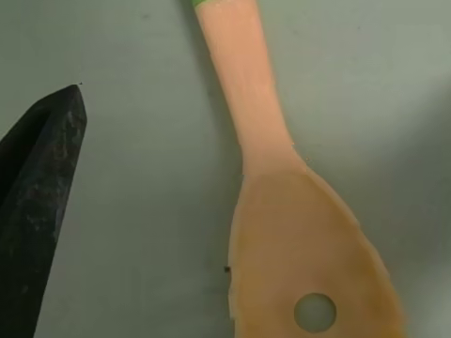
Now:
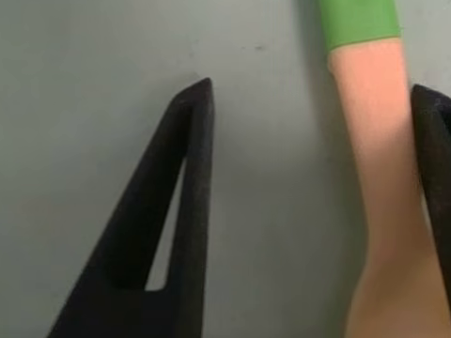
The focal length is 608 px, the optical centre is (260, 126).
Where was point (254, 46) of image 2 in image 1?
[140, 14]
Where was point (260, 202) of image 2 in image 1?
[159, 144]
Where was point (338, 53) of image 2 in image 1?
[200, 8]
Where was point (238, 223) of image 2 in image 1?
[142, 164]
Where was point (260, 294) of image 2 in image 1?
[167, 222]
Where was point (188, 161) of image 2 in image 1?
on the gripper
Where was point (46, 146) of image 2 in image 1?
out of view
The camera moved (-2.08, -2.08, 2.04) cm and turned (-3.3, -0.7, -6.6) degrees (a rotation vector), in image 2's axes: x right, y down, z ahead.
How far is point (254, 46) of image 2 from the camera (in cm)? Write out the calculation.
Same point in image 1: (140, 14)
Lens distortion: small
With the camera's turn undone = (140, 14) rotated by (3.3, 0.7, 6.6) degrees = (162, -35)
Shift in x = 162 - 254 = -92 px
Pixels from centre = 162 - 260 = -98 px
Depth = (focal length · move right - pixels from centre · move ahead) / shift = (608 · (-2.08) - (-98) · 2.04) / (-92) = (-1264.64 - (-199.92)) / (-92) = -1064.72 / (-92) = 11.6 cm
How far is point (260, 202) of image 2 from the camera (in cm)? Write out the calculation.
Same point in image 1: (159, 144)
Lens distortion: small
With the camera's turn undone = (159, 144) rotated by (3.3, 0.7, 6.6) degrees = (167, 98)
Shift in y = 98 - 202 = -104 px
Pixels from centre = 98 - 126 = -28 px
Depth = (focal length · move down - pixels from centre · move ahead) / shift = (608 · (-2.08) - (-28) · 2.04) / (-104) = (-1264.64 - (-57.12)) / (-104) = -1207.52 / (-104) = 11.6 cm
